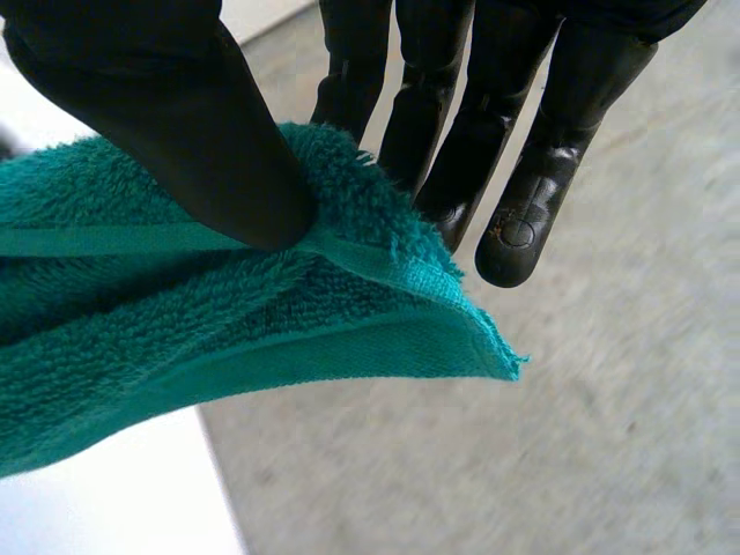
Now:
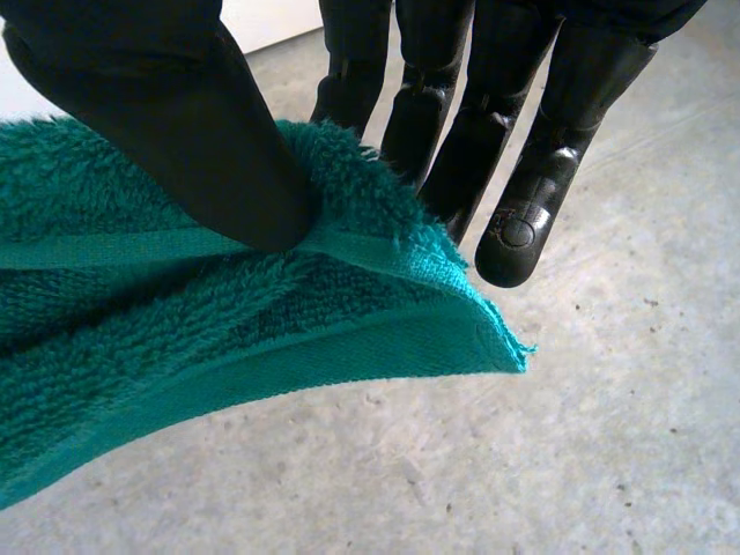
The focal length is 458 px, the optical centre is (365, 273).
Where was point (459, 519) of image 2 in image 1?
[644, 439]
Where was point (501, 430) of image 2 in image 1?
[694, 349]
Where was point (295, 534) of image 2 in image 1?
[468, 443]
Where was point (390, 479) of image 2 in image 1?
[564, 395]
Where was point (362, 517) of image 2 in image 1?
[536, 431]
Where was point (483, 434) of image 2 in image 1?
[672, 353]
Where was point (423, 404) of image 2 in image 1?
[600, 320]
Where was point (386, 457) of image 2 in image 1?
[560, 373]
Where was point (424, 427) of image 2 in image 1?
[602, 344]
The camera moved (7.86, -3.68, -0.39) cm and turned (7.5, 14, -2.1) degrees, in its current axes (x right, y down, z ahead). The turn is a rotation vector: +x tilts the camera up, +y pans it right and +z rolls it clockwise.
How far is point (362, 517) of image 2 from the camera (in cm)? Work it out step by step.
Same point in image 1: (536, 431)
Lens distortion: small
Without the rotation = (536, 431) rotated by (-7.5, -14, 2.1) degrees = (416, 495)
Shift in x = 416 - 362 = 54 px
Pixels from centre = 416 - 365 = 51 px
Depth = (focal length * move right - pixels from centre * move ahead) / shift = (458 * 7.86 - 51 * (-0.39)) / 54 = (3599.88 - (-19.89)) / 54 = 3619.77 / 54 = 67.0 cm
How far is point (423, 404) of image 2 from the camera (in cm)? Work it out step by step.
Same point in image 1: (600, 320)
Lens distortion: small
Without the rotation = (600, 320) rotated by (-7.5, -14, 2.1) degrees = (473, 381)
Shift in x = 473 - 423 = 50 px
Pixels from centre = 473 - 365 = 108 px
Depth = (focal length * move right - pixels from centre * move ahead) / shift = (458 * 7.86 - 108 * (-0.39)) / 50 = (3599.88 - (-42.12)) / 50 = 3642 / 50 = 72.8 cm
